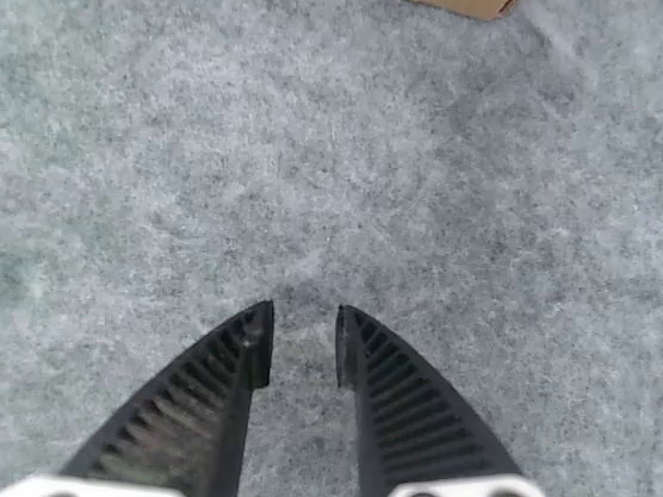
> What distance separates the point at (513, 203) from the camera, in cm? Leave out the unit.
15.3
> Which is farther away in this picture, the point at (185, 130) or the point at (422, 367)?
point at (185, 130)
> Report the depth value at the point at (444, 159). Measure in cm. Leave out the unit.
15.2
